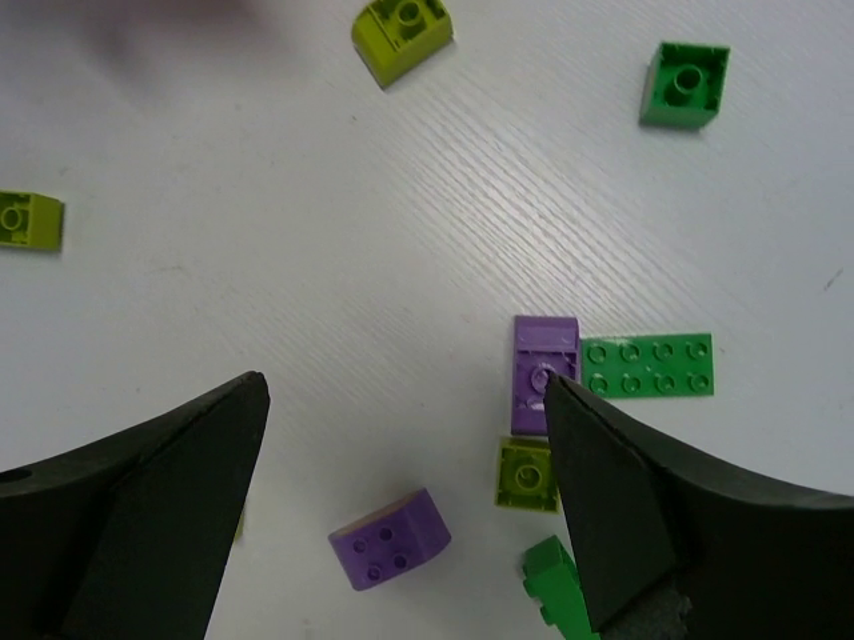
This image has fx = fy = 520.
Which side edge of the image does the purple plastic brick at x=392, y=540 fail to be nearer to than the dark green studded plastic brick at x=635, y=366, left or right?
Answer:
right
The arm sets a ruler down so it separates the curved green lego at x=398, y=34 from the small green square brick at x=683, y=92. Which side of the ruler is the curved green lego at x=398, y=34 on in the image, left or right?
Answer:
left
In a horizontally flipped copy of this image, which side of the dark green studded plastic brick at x=635, y=366 would the curved green lego at x=398, y=34 be on, right or left?
Answer:
right
Taking x as the pixel column, increasing rightward, which object would argmin over x return: the small green square brick at x=683, y=92 or the purple plastic brick at x=392, y=540?
Answer:
the purple plastic brick
